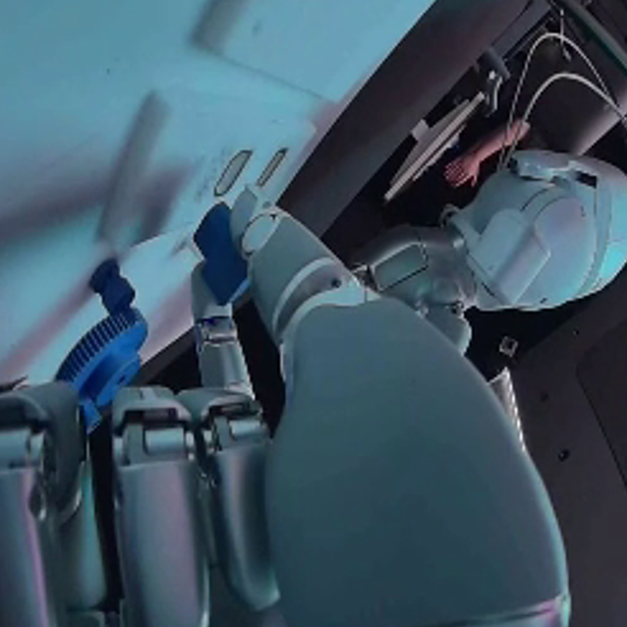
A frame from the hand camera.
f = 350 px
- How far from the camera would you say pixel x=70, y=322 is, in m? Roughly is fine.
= 0.13
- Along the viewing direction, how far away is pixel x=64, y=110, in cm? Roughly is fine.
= 6
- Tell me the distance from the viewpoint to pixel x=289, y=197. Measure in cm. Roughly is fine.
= 30
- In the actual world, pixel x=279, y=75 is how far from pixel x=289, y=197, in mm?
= 181
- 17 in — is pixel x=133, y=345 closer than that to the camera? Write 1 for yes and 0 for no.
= 1
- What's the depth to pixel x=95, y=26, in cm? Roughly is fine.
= 6
